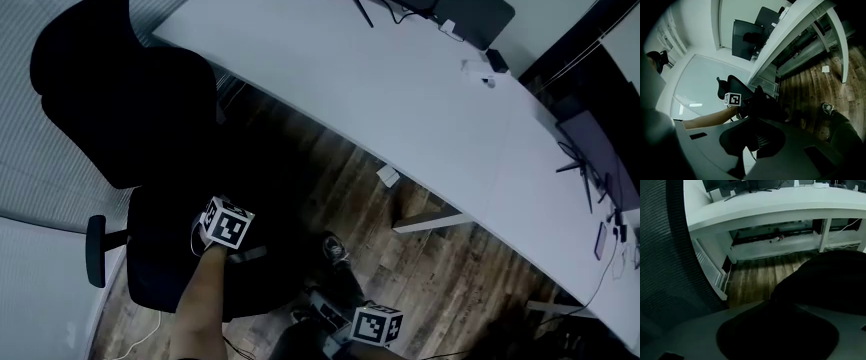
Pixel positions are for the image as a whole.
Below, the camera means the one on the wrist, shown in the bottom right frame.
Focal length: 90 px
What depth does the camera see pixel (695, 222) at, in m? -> 0.342 m.
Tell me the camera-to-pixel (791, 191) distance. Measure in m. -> 0.391 m.
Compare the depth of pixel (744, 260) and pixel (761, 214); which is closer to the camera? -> Pixel (761, 214).
